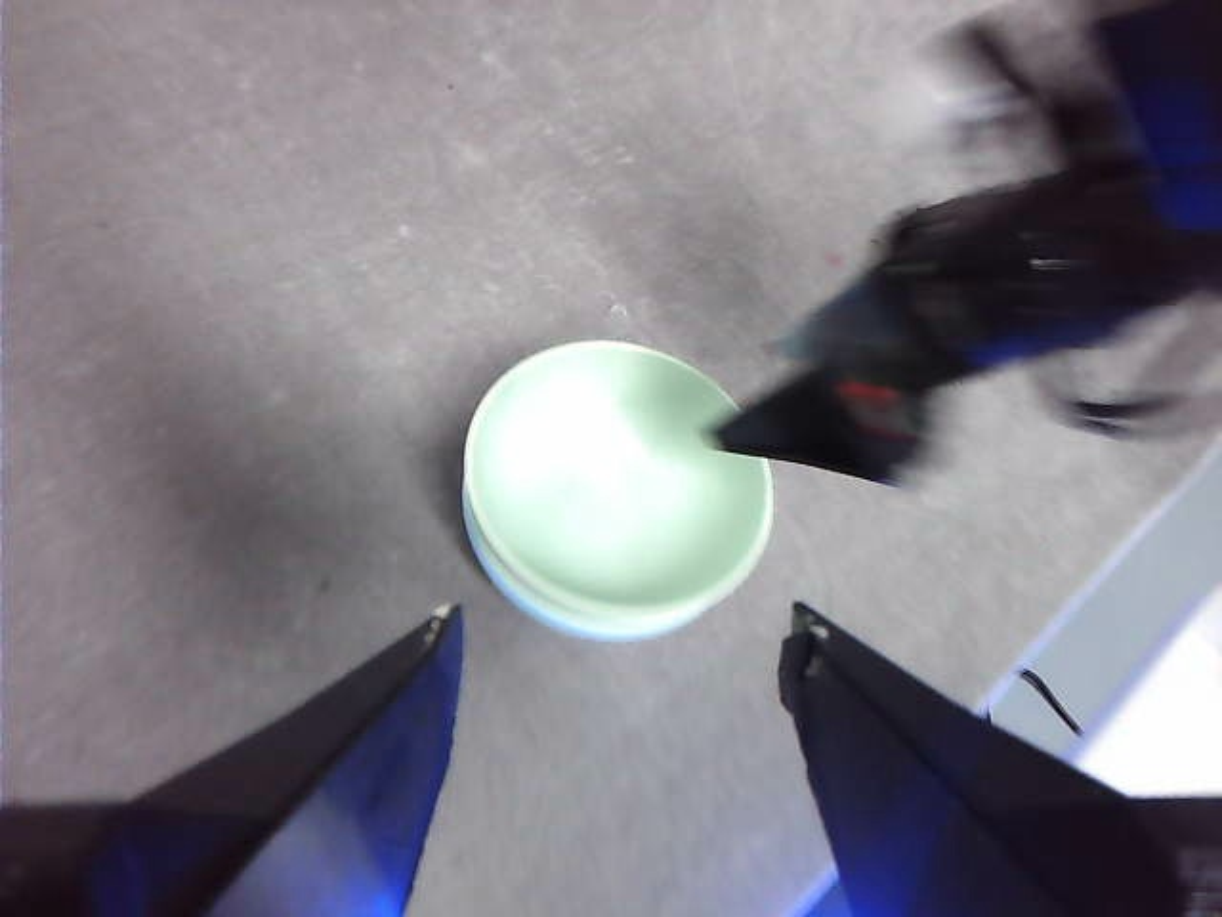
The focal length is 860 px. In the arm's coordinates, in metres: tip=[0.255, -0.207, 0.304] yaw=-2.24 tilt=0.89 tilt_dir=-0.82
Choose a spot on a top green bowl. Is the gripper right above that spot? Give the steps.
Top green bowl: at (604, 501)
Spot straight below the gripper: (505, 846)
Offset right in the image ≈ 0.038 m
Offset up in the image ≈ 0.158 m
Image right, in the arm's axes = (cos(yaw), sin(yaw)) = (cos(-2.24), sin(-2.24)) = (-0.620, -0.784)
Image up, in the arm's axes = (-sin(yaw), cos(yaw)) = (0.784, -0.620)
Move = offset right × image right + offset up × image up = 0.038 × (-0.620, -0.784) + 0.158 × (0.784, -0.620) = (0.100, -0.128) m
Goal = tip + move = (0.255, -0.207) + (0.100, -0.128) = (0.355, -0.335) m
Distance to move = √(0.100² + (-0.128)²) = 0.162 m
Lined up (within 0.02 m)? 0.162 ≥ 0.02, so no
